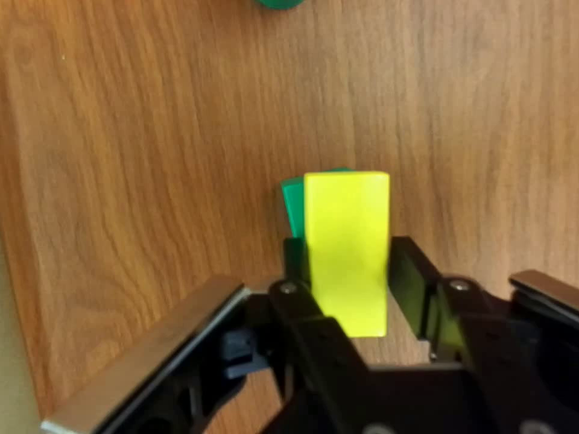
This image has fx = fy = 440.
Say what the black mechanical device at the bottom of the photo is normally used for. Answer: It is a gripper, normally used for grasping and moving objects.
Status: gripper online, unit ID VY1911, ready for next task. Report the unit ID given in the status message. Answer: The unit ID is VY1911.
How far from the camera would you say the green block near (294,202) is? Answer: 17.6 cm
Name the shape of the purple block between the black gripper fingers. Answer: Rectangular, but it's yellow, not purple.
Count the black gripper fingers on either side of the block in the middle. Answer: There are two black gripper fingers.
